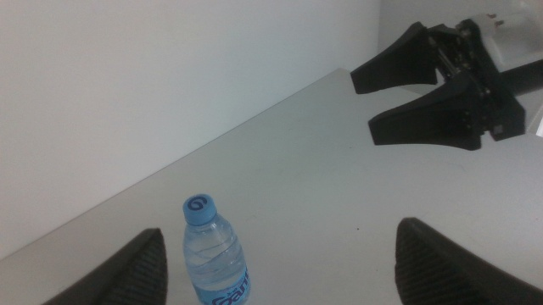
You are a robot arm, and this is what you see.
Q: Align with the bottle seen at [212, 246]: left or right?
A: left
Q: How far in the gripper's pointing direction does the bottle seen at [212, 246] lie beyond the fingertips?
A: about 22.6 centimeters
